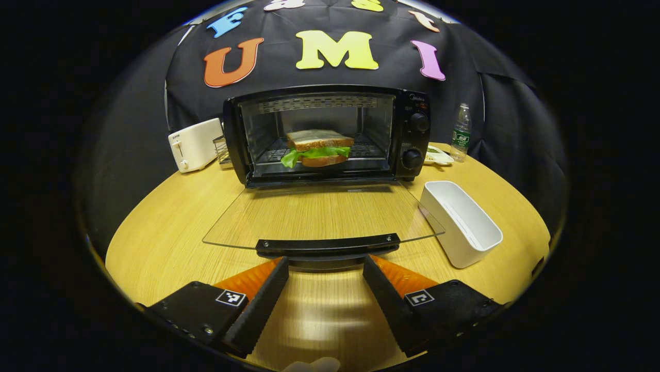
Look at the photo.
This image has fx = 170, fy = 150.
Input: What's the distance from my viewpoint to the spot at pixel (286,254)? Tell me briefly.
Output: 142 millimeters or so.
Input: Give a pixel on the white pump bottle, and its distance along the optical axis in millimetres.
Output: I can't tell, because I don't see any white pump bottle.
Input: Tell me the distance from the camera to the white tray. Answer in a sentence.
Output: I'd estimate 170 millimeters.
Input: Give the pixel coordinates of a white toaster.
Output: (195,143)
Input: Roughly how much farther back than the spot at pixel (425,259) is the spot at pixel (429,84)? Tell me briefly.
Output: Around 336 millimeters deeper.
Input: How much distance lies between the spot at pixel (198,251) and the electric oven at (330,135), point to point? Tell me briefly.
Output: Somewhere around 293 millimeters.
